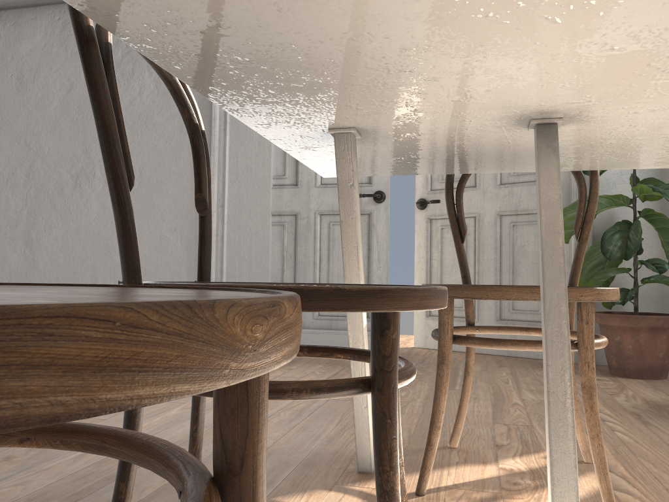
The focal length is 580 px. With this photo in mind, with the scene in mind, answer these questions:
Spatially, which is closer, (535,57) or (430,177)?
(535,57)

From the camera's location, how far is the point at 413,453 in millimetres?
1533

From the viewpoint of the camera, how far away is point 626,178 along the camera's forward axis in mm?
3317

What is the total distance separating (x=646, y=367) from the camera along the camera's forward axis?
109 inches

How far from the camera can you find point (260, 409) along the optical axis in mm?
345

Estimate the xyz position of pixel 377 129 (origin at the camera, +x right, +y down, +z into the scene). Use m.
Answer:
(0.08, -0.25, 1.12)

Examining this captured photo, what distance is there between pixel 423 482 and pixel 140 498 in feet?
1.94

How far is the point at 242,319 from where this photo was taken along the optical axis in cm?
20

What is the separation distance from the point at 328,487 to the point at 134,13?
103cm

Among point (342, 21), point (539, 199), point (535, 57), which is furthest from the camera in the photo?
point (539, 199)

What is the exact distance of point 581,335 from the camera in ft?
3.83

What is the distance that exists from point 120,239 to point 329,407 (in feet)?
4.87

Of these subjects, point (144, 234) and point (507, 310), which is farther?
point (144, 234)

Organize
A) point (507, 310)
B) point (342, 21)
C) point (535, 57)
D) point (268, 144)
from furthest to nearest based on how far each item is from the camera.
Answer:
point (268, 144)
point (507, 310)
point (535, 57)
point (342, 21)

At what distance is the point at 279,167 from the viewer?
12.7 feet

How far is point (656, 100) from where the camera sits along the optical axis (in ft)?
3.02

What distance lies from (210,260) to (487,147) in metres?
0.65

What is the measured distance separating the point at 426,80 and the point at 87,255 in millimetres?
3814

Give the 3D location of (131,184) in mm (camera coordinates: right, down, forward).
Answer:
(-258, -92, 737)

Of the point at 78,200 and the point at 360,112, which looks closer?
the point at 360,112

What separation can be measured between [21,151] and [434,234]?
10.2ft

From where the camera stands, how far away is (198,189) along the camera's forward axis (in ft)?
3.34

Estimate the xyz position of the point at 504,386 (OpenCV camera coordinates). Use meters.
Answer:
(0.75, 0.57, 2.55)
